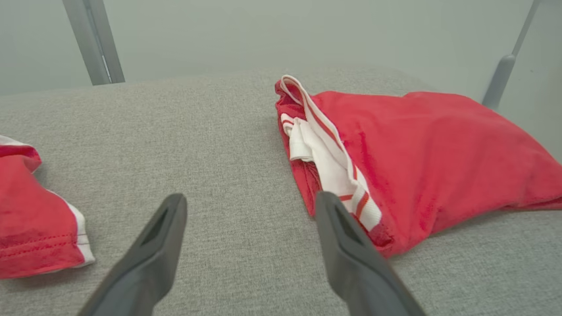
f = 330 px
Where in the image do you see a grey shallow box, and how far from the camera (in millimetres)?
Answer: This image doesn't seem to have a grey shallow box in it.
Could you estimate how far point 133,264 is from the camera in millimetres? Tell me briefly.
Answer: Maybe 73 mm.
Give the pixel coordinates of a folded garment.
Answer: 431,144
